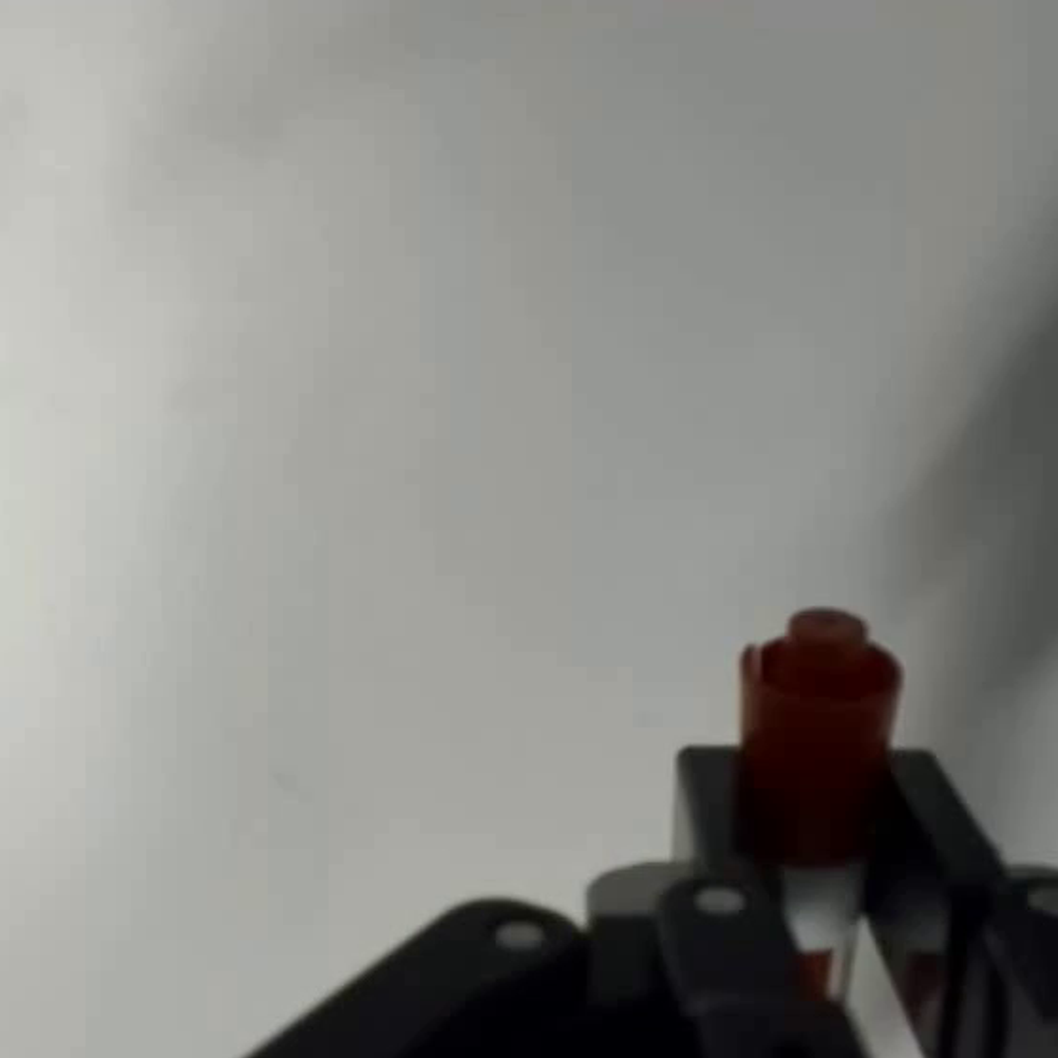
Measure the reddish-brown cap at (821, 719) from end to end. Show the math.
Physical size ~ 2.9 cm
Opposite edges: (821, 610), (821, 863)
Size in pixels = 863 - 610 = 253 px
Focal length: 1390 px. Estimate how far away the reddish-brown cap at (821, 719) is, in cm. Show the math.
Depth = focal length * physical size / size in pixels = 1390 * 2.9 / 253 = 15.9 cm
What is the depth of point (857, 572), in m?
0.218
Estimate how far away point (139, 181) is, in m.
0.200
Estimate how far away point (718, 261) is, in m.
0.198
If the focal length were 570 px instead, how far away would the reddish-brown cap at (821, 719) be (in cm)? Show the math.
Depth = focal length * physical size / size in pixels = 570 * 2.9 / 253 = 6.5 cm
